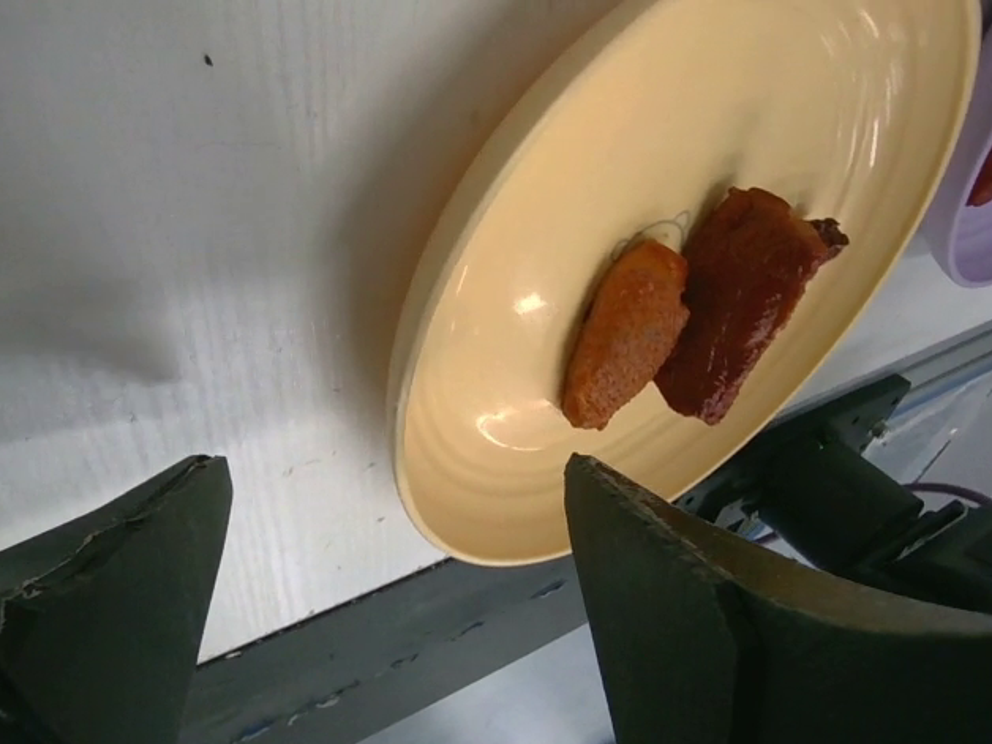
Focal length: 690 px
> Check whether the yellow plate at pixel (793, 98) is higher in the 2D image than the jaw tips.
yes
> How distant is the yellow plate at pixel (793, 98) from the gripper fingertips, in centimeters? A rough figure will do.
15
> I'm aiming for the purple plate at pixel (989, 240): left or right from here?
right
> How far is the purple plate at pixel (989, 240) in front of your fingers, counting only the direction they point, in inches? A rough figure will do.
6
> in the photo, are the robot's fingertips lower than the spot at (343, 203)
yes
